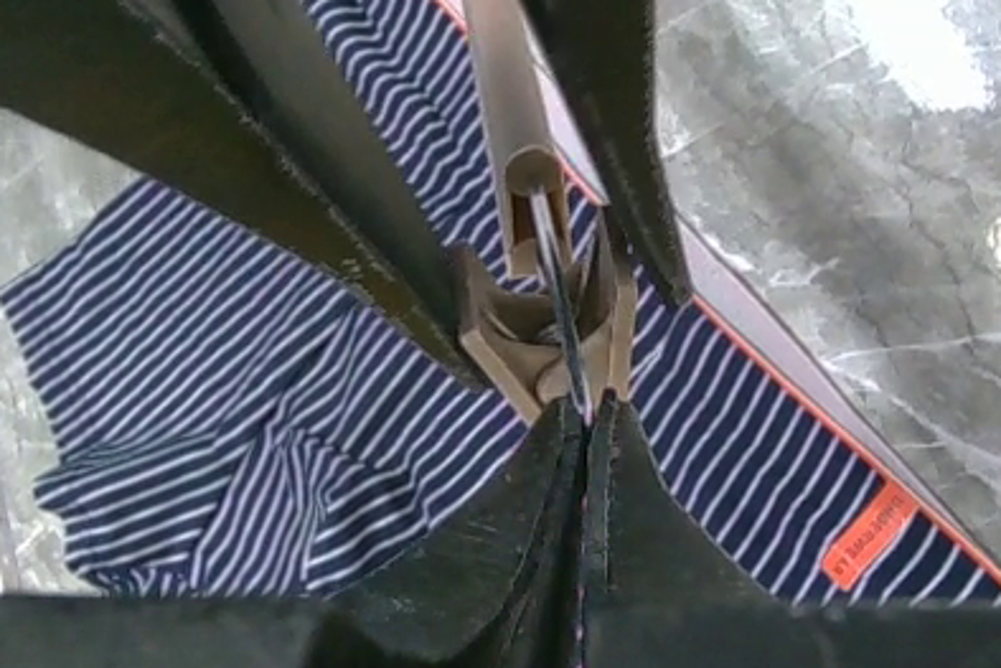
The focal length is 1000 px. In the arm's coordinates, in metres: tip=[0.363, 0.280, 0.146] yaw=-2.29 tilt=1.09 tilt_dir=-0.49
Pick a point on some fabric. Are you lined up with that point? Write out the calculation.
Fabric: pixel (260, 443)
Where the gripper would land if lowered vertically: (804, 443)
Gap right in the image ≈ -0.187 m
Gap up in the image ≈ 0.001 m
Image right, in the arm's axes = (cos(yaw), sin(yaw)) = (cos(-2.29), sin(-2.29)) = (-0.659, -0.752)
Image up, in the arm's axes = (-sin(yaw), cos(yaw)) = (0.752, -0.659)
Move = gap right × image right + gap up × image up = -0.187 × (-0.659, -0.752) + 0.001 × (0.752, -0.659) = (0.124, 0.140) m
New position = tip + move = (0.363, 0.280) + (0.124, 0.140) = (0.487, 0.420) m
Distance to move = √(0.124² + 0.140²) = 0.187 m
Lined up (within 0.02 m)? 0.187 ≥ 0.02, so no
